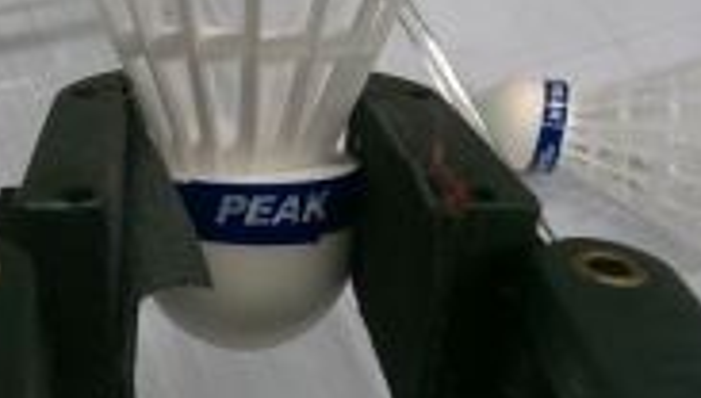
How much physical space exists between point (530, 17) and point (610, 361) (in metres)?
0.23

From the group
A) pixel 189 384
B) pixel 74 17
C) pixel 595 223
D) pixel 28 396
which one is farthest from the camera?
pixel 595 223

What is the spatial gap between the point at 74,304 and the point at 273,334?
0.03 m

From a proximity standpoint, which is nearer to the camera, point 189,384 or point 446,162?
point 446,162

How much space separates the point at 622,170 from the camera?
232mm

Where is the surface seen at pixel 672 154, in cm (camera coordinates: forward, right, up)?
(22.4, 7.8, 1.1)

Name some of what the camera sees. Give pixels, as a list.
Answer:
- white shuttlecock (262,24)

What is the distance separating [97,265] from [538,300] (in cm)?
4.1

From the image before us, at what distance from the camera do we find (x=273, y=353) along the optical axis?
0.661ft

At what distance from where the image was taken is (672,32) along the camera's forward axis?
30.1 centimetres

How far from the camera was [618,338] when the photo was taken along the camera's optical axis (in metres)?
0.07

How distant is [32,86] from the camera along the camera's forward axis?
21.3cm

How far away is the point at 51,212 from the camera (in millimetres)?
76

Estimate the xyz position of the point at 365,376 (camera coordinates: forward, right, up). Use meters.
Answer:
(0.206, 0.003, -0.043)

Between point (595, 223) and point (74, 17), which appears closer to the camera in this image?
point (74, 17)

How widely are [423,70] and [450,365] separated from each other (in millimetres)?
180

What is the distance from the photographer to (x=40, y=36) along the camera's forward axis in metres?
0.22

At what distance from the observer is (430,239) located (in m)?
0.08
